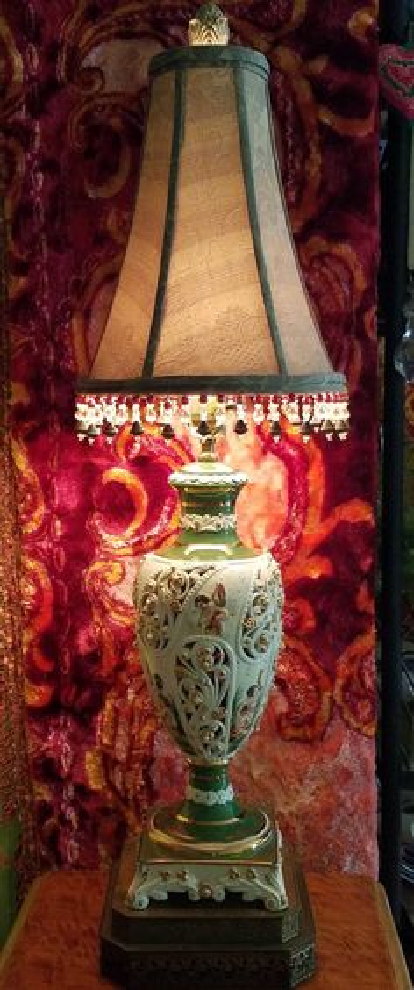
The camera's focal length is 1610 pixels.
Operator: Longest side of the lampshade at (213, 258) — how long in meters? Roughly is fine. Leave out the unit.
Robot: 0.3
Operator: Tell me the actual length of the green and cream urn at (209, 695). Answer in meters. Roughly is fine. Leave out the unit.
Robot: 0.4
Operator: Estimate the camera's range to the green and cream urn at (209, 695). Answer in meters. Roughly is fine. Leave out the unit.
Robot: 1.5
